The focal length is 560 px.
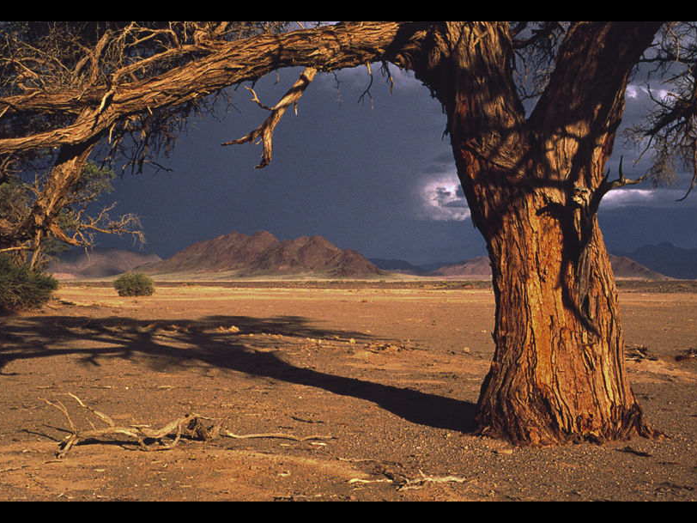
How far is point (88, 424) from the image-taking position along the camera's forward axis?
6259 millimetres

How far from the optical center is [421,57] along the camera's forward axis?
595cm

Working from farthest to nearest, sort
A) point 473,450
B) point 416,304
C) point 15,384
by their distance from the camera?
point 416,304, point 15,384, point 473,450

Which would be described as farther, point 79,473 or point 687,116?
point 687,116

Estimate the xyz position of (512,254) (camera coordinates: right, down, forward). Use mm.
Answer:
(1598, -66, 5396)

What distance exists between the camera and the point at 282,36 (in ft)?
19.0

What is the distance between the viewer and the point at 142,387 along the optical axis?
8.35 meters

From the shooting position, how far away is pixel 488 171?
17.9 ft

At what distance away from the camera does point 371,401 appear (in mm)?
7405

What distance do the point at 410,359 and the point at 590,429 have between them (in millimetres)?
6218

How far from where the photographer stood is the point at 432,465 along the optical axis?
15.6 ft

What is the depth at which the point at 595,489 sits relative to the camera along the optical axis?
4.11m

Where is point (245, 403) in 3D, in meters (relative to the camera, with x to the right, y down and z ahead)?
(-1.34, 1.86, 7.37)

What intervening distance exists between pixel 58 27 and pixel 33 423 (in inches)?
326

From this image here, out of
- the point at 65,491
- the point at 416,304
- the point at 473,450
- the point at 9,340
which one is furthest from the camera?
the point at 416,304

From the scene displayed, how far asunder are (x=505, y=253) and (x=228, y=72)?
337 cm

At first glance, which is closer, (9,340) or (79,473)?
(79,473)

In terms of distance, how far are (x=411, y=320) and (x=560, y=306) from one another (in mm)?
16533

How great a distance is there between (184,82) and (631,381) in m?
7.79

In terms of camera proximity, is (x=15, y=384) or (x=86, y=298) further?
(x=86, y=298)

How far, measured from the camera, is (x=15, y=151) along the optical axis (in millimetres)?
5838

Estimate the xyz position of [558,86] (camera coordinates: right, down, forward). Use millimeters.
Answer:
(2060, -1718, 5441)

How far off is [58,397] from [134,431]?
313 centimetres
